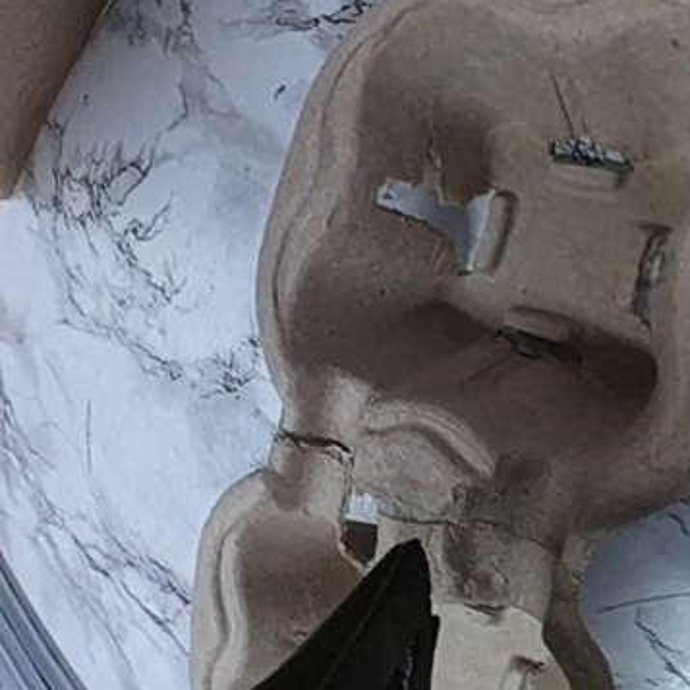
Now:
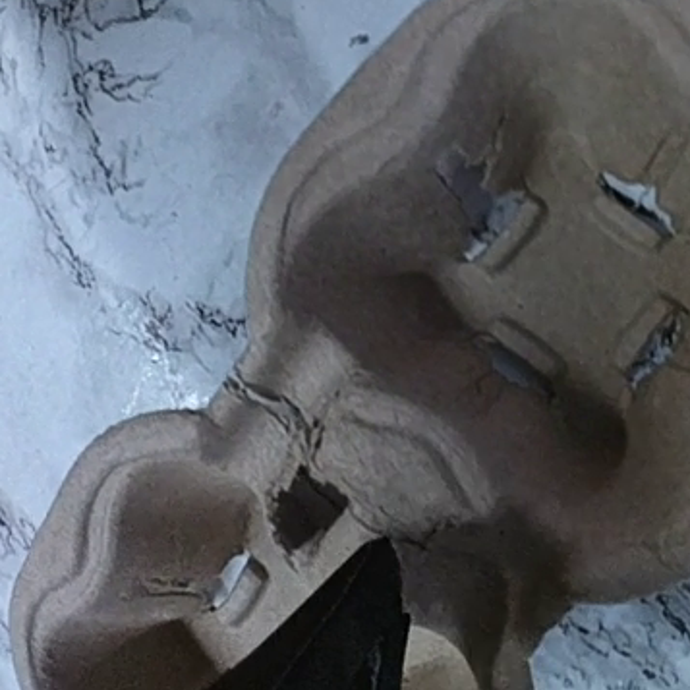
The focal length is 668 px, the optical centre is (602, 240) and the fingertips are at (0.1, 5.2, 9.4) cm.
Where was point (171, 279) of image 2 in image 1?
[226, 333]
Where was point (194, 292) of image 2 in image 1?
[243, 331]
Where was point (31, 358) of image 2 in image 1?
[162, 455]
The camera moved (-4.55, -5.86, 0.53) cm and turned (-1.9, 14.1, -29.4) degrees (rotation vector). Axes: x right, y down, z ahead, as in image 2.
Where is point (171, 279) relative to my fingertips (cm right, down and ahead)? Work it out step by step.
In image 1: (226, 333)
Lens distortion: too large to triangulate
Depth by eye ≈ 14.5 cm
Right of the camera ≈ -10.9 cm
Down from the camera ≈ 1.0 cm
Offset = (right, down, depth) - fingertips = (-10.9, 1.0, 14.5) - (0.1, 5.2, 9.4) = (-11.0, -4.2, 5.1) cm
If I closed now, would that point be between the fingertips? no
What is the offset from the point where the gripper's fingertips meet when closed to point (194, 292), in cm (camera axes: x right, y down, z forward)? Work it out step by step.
In image 1: (243, 331)
Lens distortion: too large to triangulate
Depth by eye ≈ 14.5 cm
Right of the camera ≈ -10.2 cm
Down from the camera ≈ 1.3 cm
Offset = (right, down, depth) - fingertips = (-10.2, 1.3, 14.5) - (0.1, 5.2, 9.4) = (-10.3, -3.9, 5.1) cm
If I closed now, would that point be between the fingertips? no
